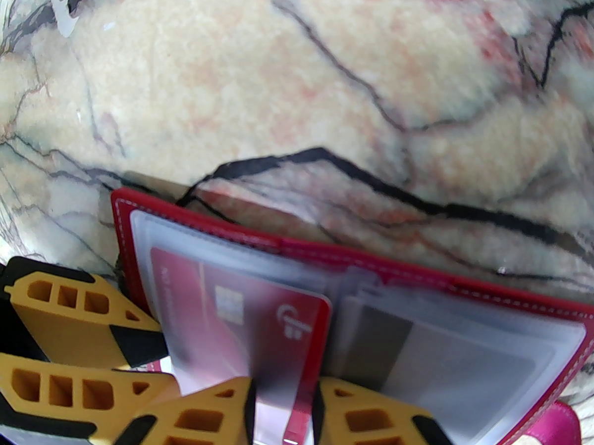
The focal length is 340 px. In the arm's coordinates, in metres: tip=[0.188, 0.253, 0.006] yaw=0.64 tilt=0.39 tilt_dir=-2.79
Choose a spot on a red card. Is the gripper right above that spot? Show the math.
Red card: at (238, 298)
Where the gripper would land: (293, 364)
Error right in the picture ≈ -0.014 m
Error up in the picture ≈ 0.024 m
Picture right, in the arm's axes = (cos(yaw), sin(yaw)) = (cos(0.64), sin(0.64)) = (0.802, 0.597)
Picture up, in the arm's axes = (-sin(yaw), cos(yaw)) = (-0.597, 0.802)
Move = error right * picture right + error up * picture up = -0.014 * (0.802, 0.597) + 0.024 * (-0.597, 0.802) = (-0.026, 0.011) m
New position = tip + move = (0.188, 0.253) + (-0.026, 0.011) = (0.162, 0.264) m
Distance to move = sqrt((-0.026)^2 + 0.011^2) = 0.028 m
Lined up (within 0.02 m)? 0.028 >= 0.02, so no
